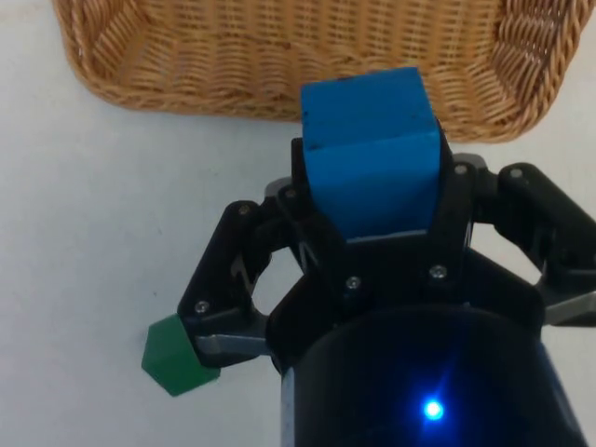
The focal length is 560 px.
1. Estimate the distance between the camera and the spot at pixel (47,293). No need to be exact.
Approx. 498 millimeters.
2. Find the real distance, not the image one, between the spot at pixel (200,407) and the basket near (279,64). No need to be exact.
Approx. 389 millimeters.
3. Could you figure out which of the spot at pixel (302,37) and the spot at pixel (419,371) is farther away?
The spot at pixel (302,37).
4. quick q: the basket near (279,64) farther from cam than the spot at pixel (212,341)? Reply YES or NO.
YES.
5. What distance is the spot at pixel (132,372) from the camera at? No need to be exact.
Approx. 564 millimeters.
6. I want to know how far the spot at pixel (200,407) is from the camera. No need to be exact.
Approx. 602 millimeters.
7. How far away does the spot at pixel (145,101) sit from the point where this was shot? No need to be exact.
Approx. 340 millimeters.
